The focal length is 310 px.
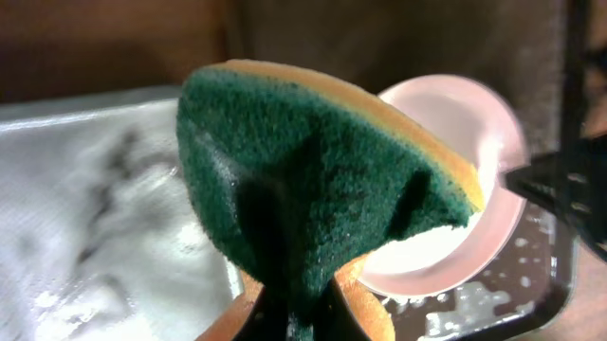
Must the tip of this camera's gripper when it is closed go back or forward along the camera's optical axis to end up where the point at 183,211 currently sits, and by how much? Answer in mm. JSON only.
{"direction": "forward", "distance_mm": 133}

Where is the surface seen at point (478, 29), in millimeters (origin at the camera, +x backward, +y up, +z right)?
(-253, 117, 144)

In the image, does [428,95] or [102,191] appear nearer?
[102,191]

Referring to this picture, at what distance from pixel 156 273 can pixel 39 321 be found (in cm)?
8.7

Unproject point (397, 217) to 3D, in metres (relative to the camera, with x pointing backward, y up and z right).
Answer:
(-0.073, -0.011, 0.022)

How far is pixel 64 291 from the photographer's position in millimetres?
222

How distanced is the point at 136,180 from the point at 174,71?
0.267ft

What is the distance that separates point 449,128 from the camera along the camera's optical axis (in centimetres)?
26.3

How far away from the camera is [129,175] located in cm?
21.6

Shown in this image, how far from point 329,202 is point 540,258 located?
1.174 ft

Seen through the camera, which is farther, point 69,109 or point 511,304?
point 511,304

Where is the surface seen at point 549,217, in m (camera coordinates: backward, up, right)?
(-0.311, -0.047, 0.250)

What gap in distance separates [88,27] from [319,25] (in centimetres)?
15.4

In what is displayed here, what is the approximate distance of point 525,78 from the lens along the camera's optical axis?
0.272 metres

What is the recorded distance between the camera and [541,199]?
237 millimetres

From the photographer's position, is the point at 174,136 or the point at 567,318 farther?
the point at 567,318

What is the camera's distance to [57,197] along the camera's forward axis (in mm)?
208

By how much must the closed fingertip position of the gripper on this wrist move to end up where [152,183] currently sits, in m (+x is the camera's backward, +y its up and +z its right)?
(-0.125, 0.025, -0.108)

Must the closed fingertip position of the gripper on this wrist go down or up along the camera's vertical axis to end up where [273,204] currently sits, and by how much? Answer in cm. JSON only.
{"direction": "up", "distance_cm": 2.6}

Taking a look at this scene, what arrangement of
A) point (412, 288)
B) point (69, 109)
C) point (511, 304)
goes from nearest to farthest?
point (69, 109)
point (412, 288)
point (511, 304)

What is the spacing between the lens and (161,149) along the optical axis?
0.217 metres

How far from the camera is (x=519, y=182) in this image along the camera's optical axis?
9.97 inches

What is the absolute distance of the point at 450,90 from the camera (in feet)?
0.827

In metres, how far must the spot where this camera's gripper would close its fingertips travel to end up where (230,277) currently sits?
0.171

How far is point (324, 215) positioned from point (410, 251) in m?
0.241

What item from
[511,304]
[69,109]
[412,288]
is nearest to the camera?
[69,109]
